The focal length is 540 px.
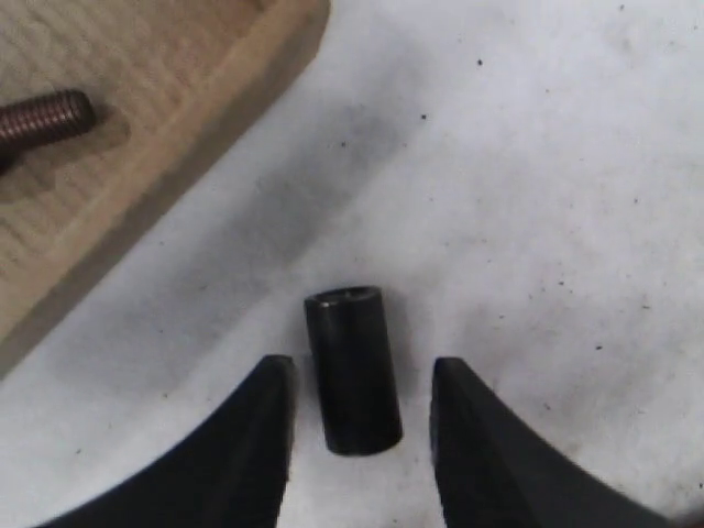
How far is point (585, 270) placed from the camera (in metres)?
0.136

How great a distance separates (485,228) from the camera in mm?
133

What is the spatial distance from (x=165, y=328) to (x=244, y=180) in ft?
0.129

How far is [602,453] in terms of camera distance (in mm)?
137

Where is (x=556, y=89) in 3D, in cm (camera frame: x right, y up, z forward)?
(5.0, 3.7, 13.4)

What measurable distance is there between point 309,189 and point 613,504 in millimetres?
88

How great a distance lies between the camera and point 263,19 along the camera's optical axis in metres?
0.090

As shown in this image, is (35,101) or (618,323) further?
(618,323)

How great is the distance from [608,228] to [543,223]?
17 millimetres

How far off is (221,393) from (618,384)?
0.322 feet

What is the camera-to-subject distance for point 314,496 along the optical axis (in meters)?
0.132

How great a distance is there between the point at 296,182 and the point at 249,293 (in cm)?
2.9

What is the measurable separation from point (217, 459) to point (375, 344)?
4.9cm

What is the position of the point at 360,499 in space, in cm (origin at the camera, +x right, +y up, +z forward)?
(0.2, -6.3, 13.3)

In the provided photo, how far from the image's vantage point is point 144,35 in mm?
123

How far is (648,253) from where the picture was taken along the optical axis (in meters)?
0.137

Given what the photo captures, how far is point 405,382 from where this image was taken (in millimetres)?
133

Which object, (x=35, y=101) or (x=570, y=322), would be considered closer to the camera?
(x=35, y=101)

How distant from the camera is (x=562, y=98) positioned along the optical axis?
134 millimetres

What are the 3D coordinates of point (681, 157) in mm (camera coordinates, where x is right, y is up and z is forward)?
(82, 21, 137)
